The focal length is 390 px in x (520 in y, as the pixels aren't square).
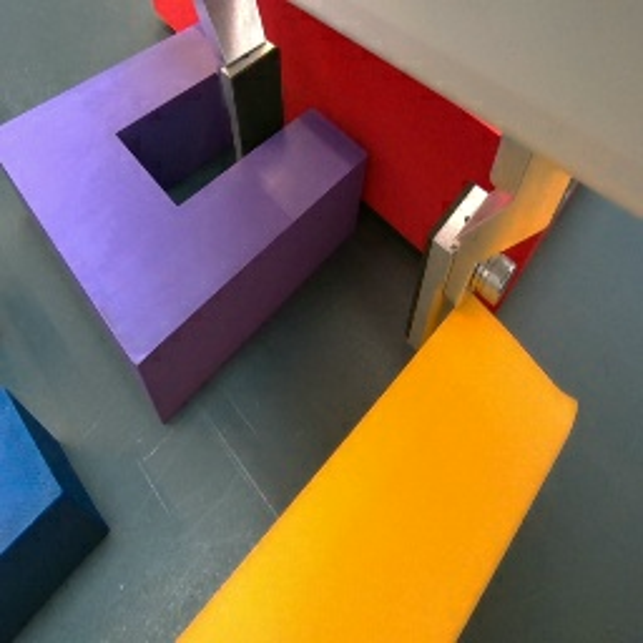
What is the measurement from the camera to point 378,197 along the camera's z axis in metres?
0.166

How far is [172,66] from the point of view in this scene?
0.165 metres

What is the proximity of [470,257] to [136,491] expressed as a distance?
111mm

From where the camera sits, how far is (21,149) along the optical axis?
13.8 centimetres

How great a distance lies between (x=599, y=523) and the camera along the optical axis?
0.124 metres

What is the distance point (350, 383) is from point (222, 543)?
57mm

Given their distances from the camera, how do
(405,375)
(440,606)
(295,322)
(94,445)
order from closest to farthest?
(440,606) → (405,375) → (94,445) → (295,322)

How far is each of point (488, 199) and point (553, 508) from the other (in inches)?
3.11

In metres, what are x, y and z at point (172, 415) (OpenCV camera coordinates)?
(-0.048, 0.024, 0.131)

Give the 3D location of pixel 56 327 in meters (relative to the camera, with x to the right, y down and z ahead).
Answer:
(-0.094, 0.002, 0.142)

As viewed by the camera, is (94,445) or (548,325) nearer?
(94,445)

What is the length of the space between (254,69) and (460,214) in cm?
8.2

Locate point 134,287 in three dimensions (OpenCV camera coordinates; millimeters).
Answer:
(-53, -7, 116)

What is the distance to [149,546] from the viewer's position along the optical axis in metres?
0.113

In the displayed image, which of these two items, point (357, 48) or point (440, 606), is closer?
point (440, 606)

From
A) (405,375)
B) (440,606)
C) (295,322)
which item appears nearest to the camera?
(440,606)

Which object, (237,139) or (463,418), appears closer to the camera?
(463,418)

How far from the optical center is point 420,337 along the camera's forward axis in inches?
4.96

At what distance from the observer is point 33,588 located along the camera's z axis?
99mm

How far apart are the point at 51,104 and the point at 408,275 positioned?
14.9 cm

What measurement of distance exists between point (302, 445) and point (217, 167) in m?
0.110

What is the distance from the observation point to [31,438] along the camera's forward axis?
3.72 inches

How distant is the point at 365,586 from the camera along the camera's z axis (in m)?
0.079
